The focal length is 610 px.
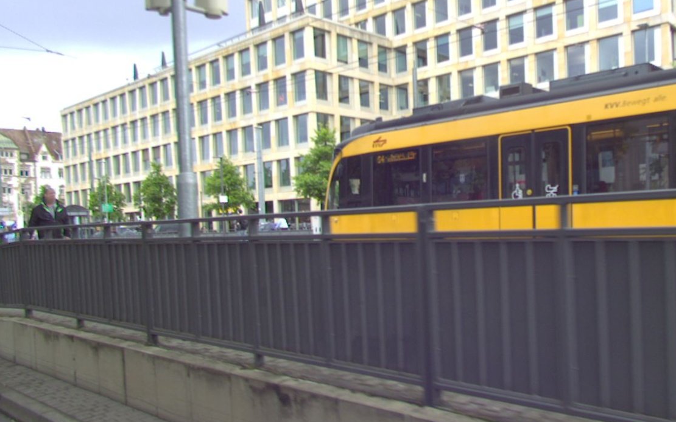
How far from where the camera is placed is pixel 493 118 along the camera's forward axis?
11.6 m

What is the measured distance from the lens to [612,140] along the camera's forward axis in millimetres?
11856

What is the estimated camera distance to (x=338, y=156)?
49.6ft

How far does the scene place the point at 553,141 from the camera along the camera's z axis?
10807 mm

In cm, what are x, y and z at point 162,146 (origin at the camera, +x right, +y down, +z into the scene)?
(-2004, -729, 7478)

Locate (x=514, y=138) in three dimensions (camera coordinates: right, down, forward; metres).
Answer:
(3.38, -1.34, 11.30)

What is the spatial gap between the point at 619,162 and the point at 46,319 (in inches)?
334

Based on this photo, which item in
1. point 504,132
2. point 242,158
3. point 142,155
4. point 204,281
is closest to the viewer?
point 204,281

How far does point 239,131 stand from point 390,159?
51.2 meters

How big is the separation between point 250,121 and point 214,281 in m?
58.5

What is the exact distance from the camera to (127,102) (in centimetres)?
8149

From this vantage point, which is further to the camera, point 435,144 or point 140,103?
point 140,103

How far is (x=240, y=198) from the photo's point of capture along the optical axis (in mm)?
52134

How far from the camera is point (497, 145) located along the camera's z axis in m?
11.6

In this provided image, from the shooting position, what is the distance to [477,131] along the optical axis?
11.9m

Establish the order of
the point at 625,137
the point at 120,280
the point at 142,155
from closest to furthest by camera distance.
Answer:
the point at 120,280
the point at 625,137
the point at 142,155

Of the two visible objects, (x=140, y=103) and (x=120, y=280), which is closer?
(x=120, y=280)

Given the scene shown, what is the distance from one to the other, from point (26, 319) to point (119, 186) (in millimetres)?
80715

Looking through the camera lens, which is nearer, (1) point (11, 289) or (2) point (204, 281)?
(2) point (204, 281)

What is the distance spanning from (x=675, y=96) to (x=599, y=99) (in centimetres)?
129

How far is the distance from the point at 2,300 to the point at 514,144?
8.41 metres

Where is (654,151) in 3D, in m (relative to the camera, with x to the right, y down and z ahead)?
(6.03, -1.13, 10.95)

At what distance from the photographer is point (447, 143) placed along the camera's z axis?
12.4 meters
